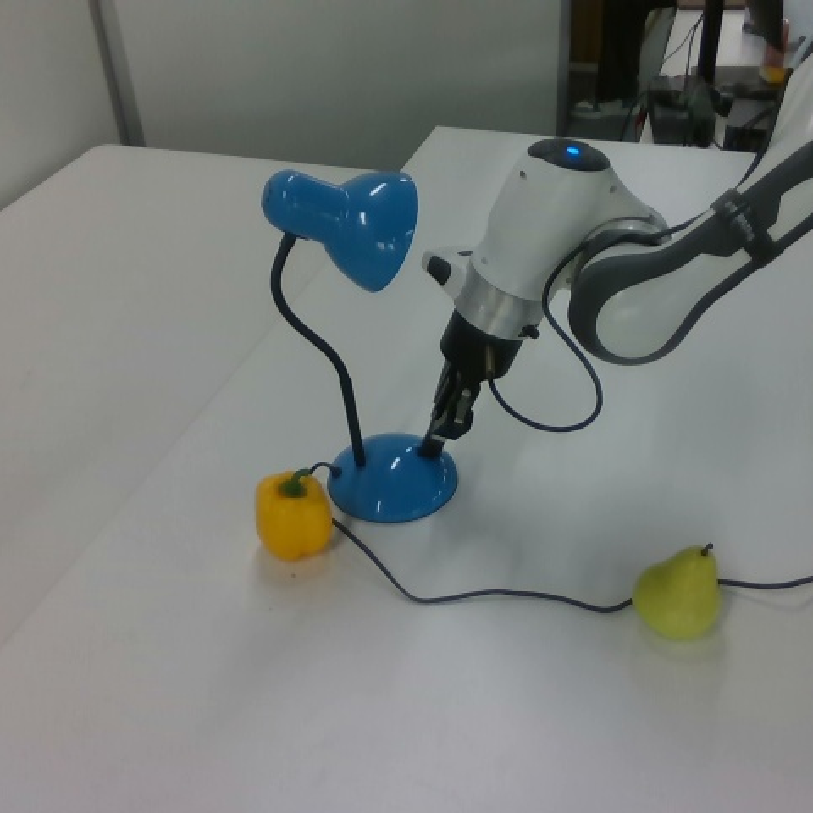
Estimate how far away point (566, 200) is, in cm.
88.1
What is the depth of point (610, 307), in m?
0.843
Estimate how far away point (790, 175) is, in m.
0.800
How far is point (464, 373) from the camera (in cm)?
99.5
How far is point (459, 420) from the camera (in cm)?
100.2
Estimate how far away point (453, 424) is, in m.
1.000
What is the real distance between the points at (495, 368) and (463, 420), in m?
0.060
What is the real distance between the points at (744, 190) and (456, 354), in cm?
30.8
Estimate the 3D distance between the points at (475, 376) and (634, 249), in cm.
21.0
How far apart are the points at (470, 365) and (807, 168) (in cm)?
34.9
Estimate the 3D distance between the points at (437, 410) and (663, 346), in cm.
27.0
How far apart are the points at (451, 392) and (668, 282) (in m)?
0.267
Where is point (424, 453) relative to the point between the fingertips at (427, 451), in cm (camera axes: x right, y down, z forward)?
-0.3, 0.1, -1.5
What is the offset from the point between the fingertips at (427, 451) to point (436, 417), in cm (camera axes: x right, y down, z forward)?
0.9, -3.7, -4.7
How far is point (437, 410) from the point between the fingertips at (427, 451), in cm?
6.9
